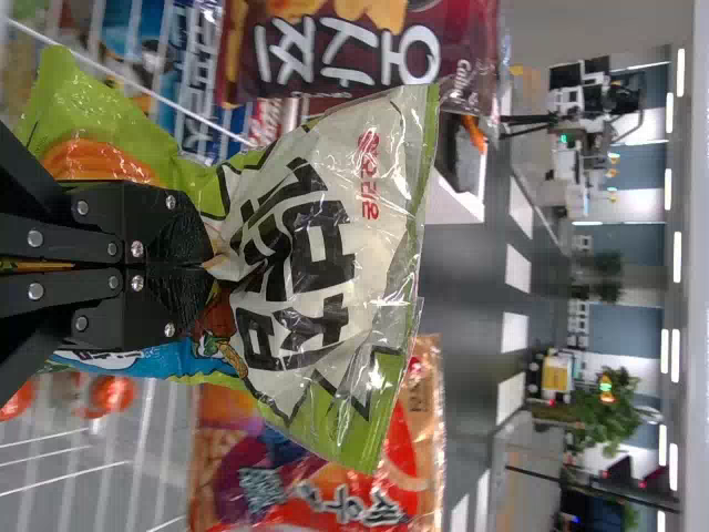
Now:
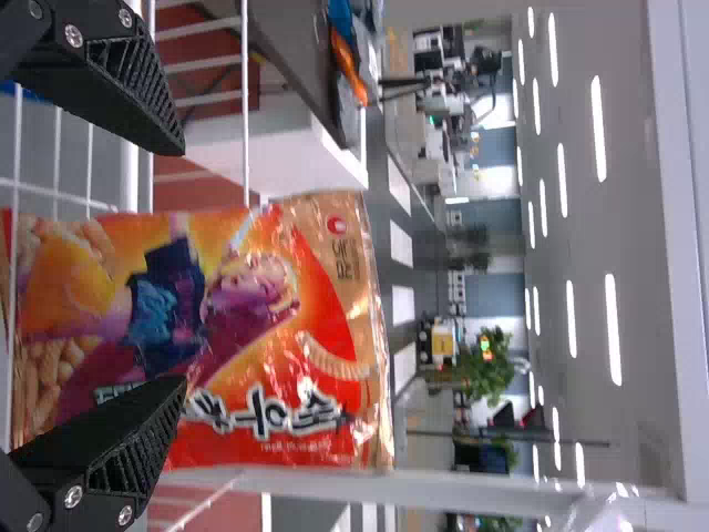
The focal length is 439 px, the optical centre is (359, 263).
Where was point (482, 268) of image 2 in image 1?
[611, 300]
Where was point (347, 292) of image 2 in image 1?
[416, 421]
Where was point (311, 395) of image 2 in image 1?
[381, 498]
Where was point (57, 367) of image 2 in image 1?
[218, 447]
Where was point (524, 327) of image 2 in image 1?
[658, 371]
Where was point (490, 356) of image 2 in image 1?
[610, 400]
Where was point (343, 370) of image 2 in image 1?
[406, 483]
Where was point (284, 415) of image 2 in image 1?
[359, 509]
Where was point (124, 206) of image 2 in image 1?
hidden
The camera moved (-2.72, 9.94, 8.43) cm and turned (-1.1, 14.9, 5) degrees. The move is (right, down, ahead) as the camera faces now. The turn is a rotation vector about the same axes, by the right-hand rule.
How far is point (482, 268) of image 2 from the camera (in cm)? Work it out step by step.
Same point in image 1: (611, 300)
Lens distortion: small
Corrected for the turn = (611, 300) rotated by (1.1, -14.9, -5) degrees = (478, 273)
Disparity in y = 273 − 268 = 5 px, too small to triangulate
Depth ≈ 732.8 cm
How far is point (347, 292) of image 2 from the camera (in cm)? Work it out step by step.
Same point in image 1: (416, 421)
Lens distortion: small
Corrected for the turn = (416, 421) rotated by (1.1, -14.9, -5) degrees = (314, 410)
Disparity in y = 410 − 292 = 118 px
Pixels from centre = 410 − 263 = 147 px
Depth = (focal length × move down − pixels from centre × move ahead) ÷ disparity = (439 × 9.94 − 147 × 8.43) ÷ 118 = (4363.66 − 1239.21) ÷ 118 = 3124.45 ÷ 118 = 26.5 cm
